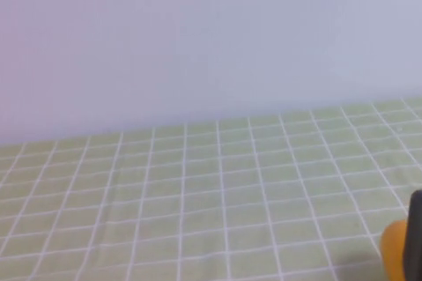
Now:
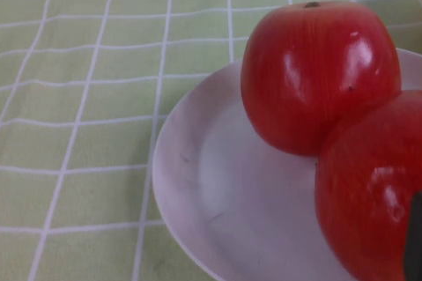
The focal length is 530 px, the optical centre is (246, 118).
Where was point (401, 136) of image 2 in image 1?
out of view
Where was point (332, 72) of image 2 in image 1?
out of view
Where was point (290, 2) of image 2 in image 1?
[279, 271]
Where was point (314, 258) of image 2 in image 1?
out of view
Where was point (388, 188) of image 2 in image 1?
out of view
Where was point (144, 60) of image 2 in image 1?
out of view
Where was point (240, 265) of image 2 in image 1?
out of view
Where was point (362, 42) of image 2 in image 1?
out of view
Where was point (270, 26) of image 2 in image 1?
out of view
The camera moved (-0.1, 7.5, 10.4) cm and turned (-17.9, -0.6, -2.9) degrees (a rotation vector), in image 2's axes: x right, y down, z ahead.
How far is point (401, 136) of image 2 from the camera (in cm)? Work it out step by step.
Match in image 1: out of view, so can't triangulate
Estimated depth ~ 18.9 cm
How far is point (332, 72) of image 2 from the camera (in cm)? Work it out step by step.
Match in image 1: out of view, so can't triangulate
Estimated depth ~ 22.9 cm
